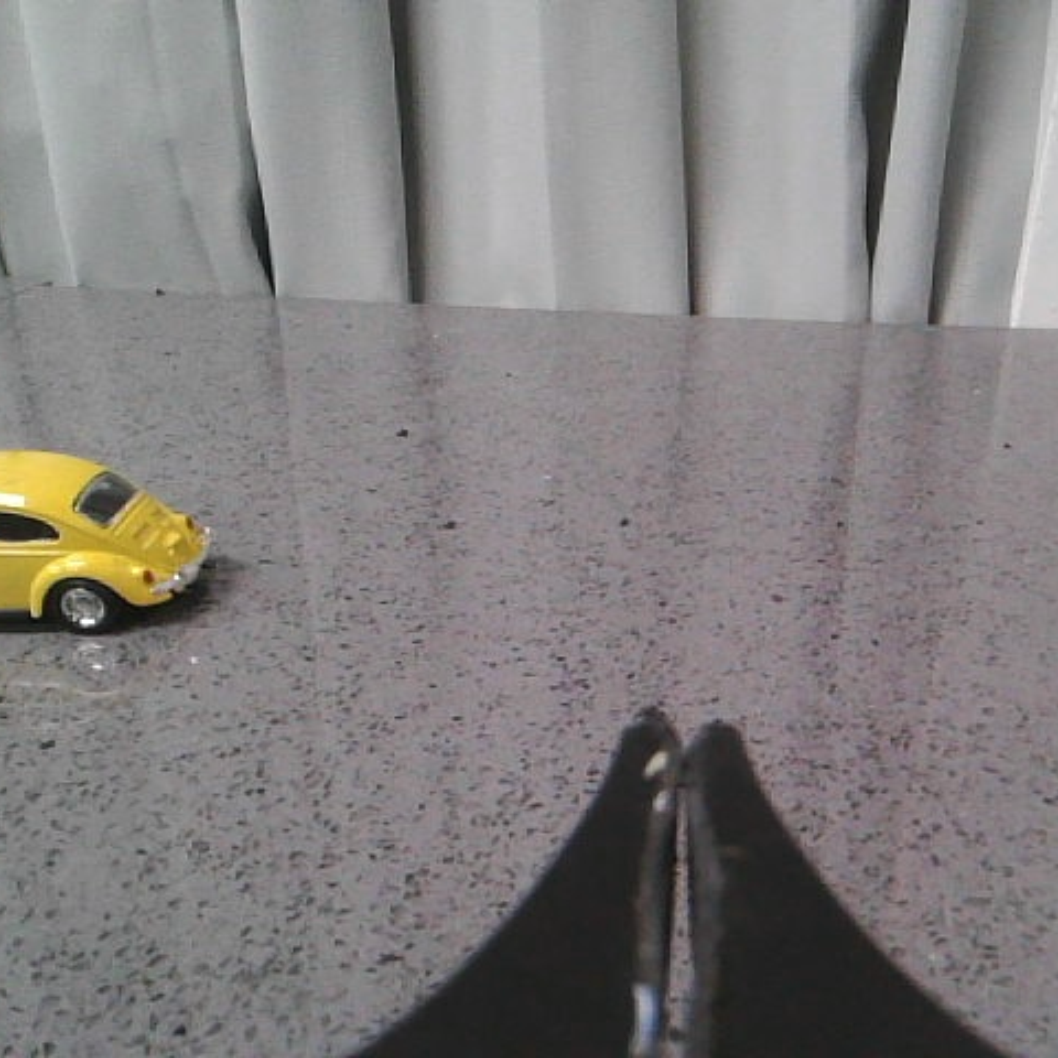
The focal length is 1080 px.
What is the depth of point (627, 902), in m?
0.078
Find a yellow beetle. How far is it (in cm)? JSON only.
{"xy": [73, 565], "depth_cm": 29.9}
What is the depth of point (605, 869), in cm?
8.2
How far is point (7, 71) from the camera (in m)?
0.606
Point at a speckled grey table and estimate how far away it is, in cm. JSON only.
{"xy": [964, 616], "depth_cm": 33.2}
